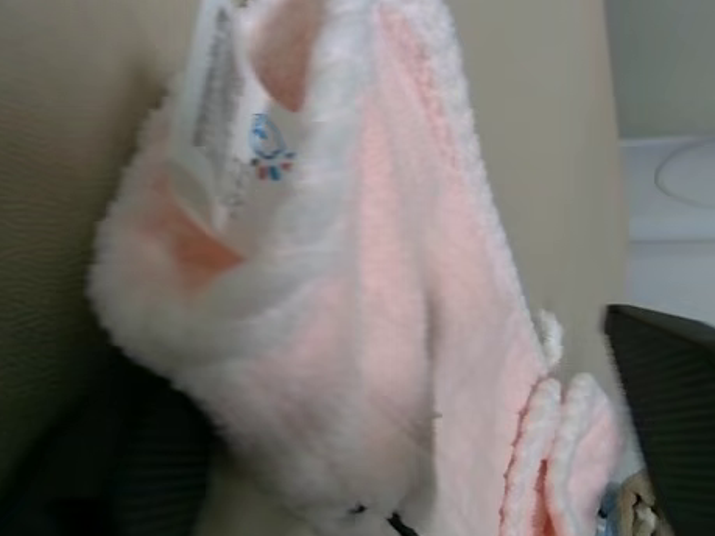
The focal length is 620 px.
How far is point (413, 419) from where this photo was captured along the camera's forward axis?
9.9 cm

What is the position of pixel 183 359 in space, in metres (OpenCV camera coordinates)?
(-0.018, 0.009, 0.063)

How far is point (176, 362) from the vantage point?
2.48 inches

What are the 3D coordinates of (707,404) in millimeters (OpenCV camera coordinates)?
(43, 17, 73)

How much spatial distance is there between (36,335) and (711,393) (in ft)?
0.26

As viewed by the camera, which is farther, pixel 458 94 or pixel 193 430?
pixel 458 94

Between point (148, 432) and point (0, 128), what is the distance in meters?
0.04

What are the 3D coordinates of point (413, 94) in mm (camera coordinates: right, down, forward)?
(11, -35, 125)

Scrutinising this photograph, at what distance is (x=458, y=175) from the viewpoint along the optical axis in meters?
0.15

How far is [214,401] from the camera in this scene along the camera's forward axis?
2.54 inches

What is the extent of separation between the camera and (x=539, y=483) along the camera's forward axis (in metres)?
0.20

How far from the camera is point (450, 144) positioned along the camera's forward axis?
0.14 metres

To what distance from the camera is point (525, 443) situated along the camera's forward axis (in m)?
0.19

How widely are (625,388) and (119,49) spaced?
3.47 inches

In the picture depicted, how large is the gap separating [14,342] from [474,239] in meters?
0.12

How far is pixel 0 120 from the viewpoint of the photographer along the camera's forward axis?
6.7cm

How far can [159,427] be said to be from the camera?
0.210 feet

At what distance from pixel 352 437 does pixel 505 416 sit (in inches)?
4.89

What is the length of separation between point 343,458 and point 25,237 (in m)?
0.04
